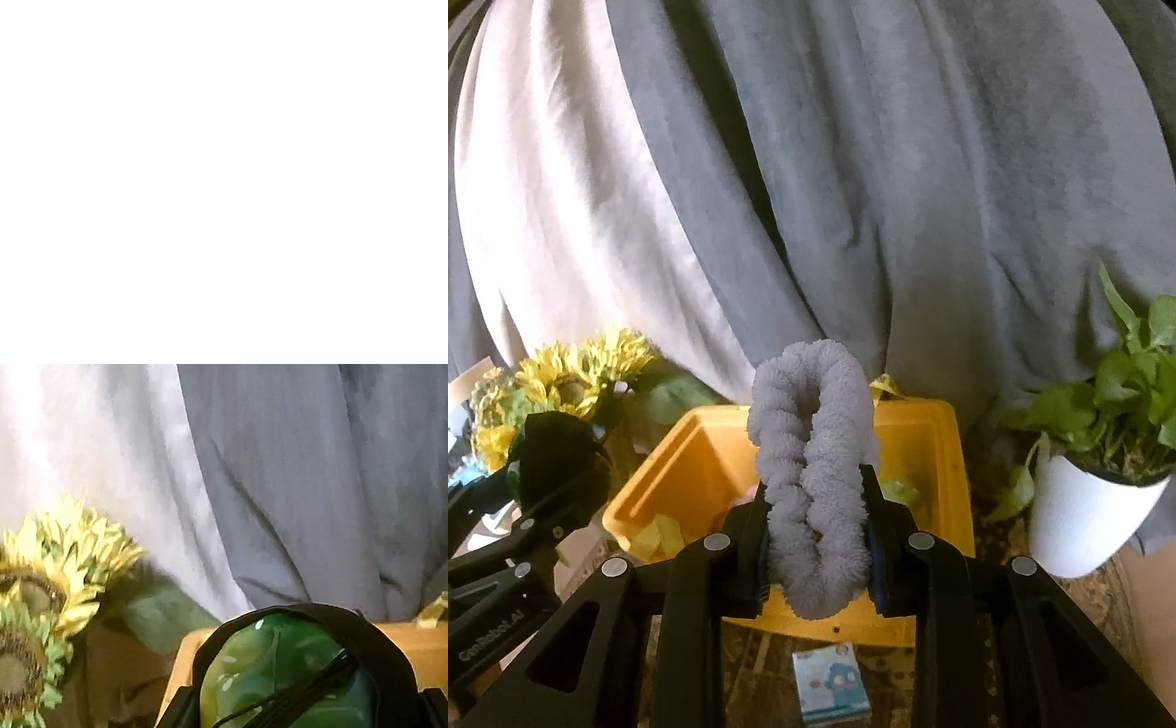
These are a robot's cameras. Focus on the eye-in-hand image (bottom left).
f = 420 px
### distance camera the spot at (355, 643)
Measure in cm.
8.5 centimeters

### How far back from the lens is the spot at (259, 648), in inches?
3.7 inches

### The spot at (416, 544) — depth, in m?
0.359 meters

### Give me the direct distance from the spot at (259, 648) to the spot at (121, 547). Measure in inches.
8.8 inches

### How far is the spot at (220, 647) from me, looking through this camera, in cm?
10.4 centimeters

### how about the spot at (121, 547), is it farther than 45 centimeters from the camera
no

